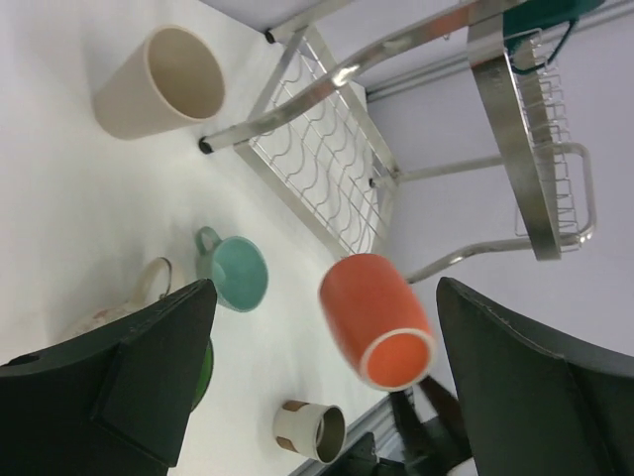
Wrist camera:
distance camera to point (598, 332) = 71.7 cm
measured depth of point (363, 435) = 75.7 cm
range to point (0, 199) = 33.6 cm
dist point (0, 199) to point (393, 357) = 36.0 cm
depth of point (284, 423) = 55.9 cm
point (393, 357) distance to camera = 28.3 cm
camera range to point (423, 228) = 90.6 cm
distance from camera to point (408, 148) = 92.1 cm
